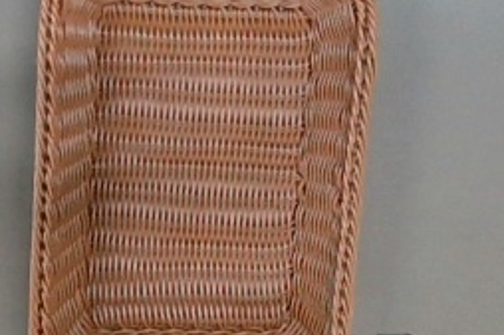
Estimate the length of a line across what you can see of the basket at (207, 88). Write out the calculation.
True size ~ 24.0 cm
Edge pixels: (37, 175), (362, 193)
Apparent size = sqrt((362 - 37)**2 + (193 - 175)**2) = 325 px
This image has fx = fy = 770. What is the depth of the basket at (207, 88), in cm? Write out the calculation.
Depth = focal length * true size / apparent size = 770 * 24.0 / 325 = 56.9 cm
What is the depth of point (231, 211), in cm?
63.2
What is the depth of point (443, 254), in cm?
63.6
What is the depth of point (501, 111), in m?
0.619
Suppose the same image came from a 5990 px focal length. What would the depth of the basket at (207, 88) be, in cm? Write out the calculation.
Depth = focal length * true size / apparent size = 5990 * 24.0 / 325 = 442.3 cm
